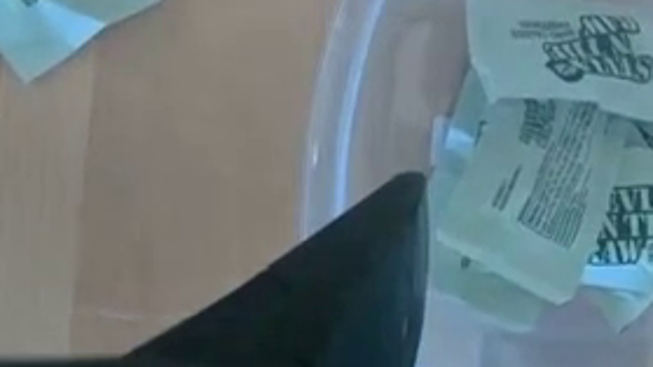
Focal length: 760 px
Give me the depth of point (265, 164). [mm] A rough figure will do.
=> Approximately 180 mm
From the camera, how far is point (57, 319) in mm? A rough figure will do.
=> Approximately 178 mm
How far is point (310, 251) from where the picture was taken in mm? A rough figure will do.
=> Approximately 81 mm
What's the distance from my viewpoint to point (312, 319) in mm? A rough figure will do.
=> Approximately 67 mm
So is point (251, 104) further from the camera than 380 mm, would you say?
=> No
What's the distance to point (605, 335) from the camera position in mm? A rough figure will do.
=> Approximately 188 mm
Tell me how far into the scene point (506, 344) sits, measured from the camera. [mm] A rough figure will do.
=> Approximately 188 mm
